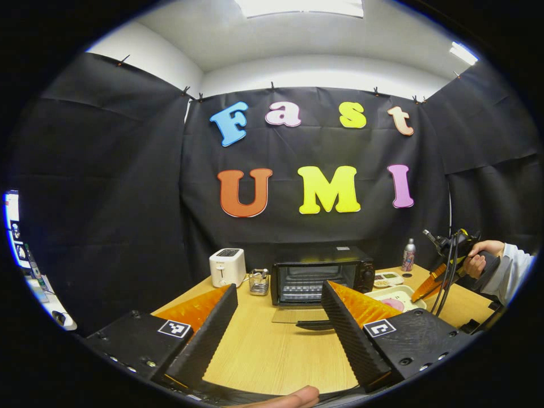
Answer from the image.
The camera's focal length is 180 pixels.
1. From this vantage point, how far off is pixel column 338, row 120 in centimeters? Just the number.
94
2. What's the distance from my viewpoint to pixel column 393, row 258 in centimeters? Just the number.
80
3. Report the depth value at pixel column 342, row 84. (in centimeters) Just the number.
97
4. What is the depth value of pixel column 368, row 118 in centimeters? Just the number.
91
